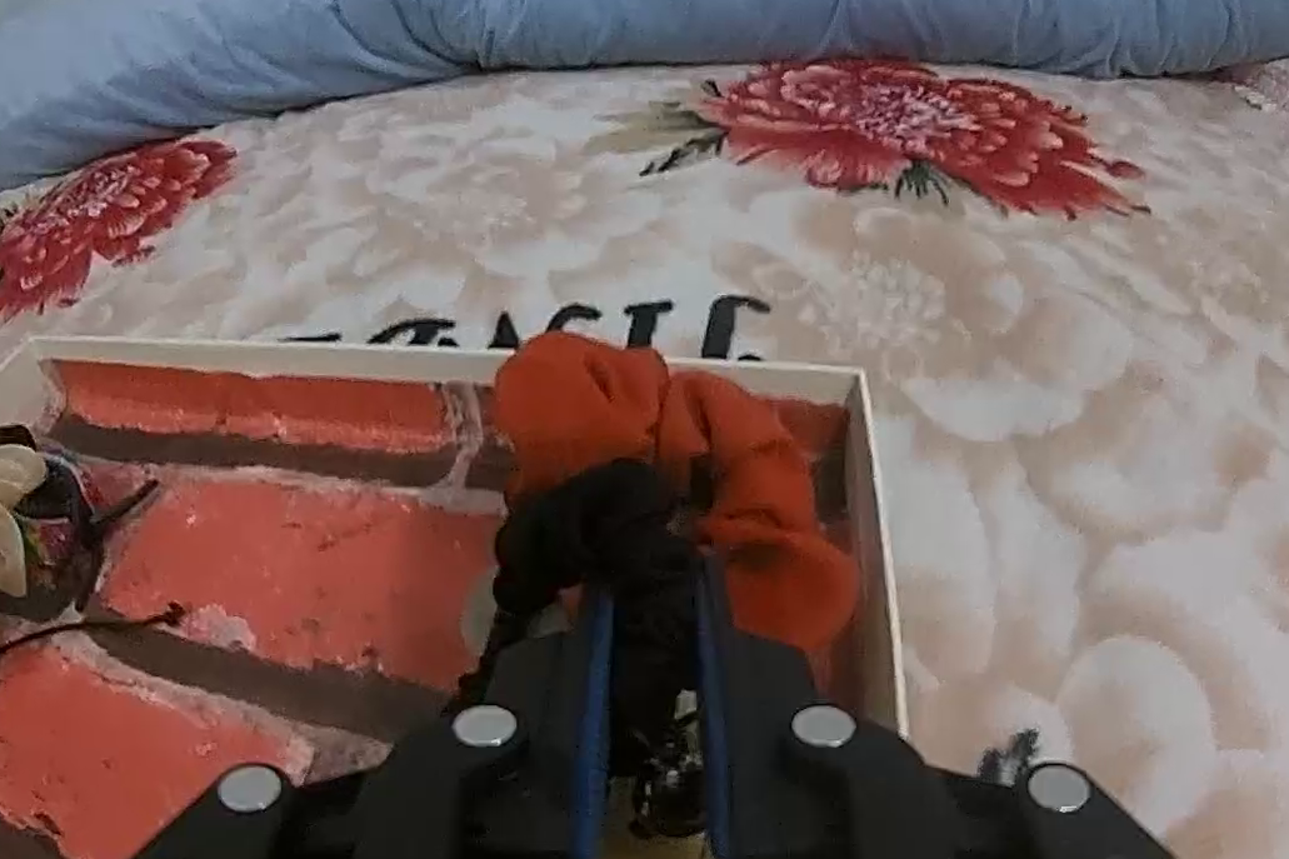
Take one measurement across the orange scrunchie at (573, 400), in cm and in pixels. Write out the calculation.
Physical span ≈ 9.1 cm
Opposite edges: (500, 371), (855, 571)
Span in the image = sqrt((855 - 500)^2 + (571 - 371)^2) = 407 px
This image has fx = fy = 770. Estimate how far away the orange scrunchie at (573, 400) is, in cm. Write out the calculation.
Depth = focal length * physical span / span in the image = 770 * 9.1 / 407 = 17.2 cm
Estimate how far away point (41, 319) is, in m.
0.34
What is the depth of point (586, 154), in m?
0.42
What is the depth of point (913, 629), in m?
0.18
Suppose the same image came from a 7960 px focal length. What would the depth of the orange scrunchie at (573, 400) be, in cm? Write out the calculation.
Depth = focal length * physical span / span in the image = 7960 * 9.1 / 407 = 178.0 cm
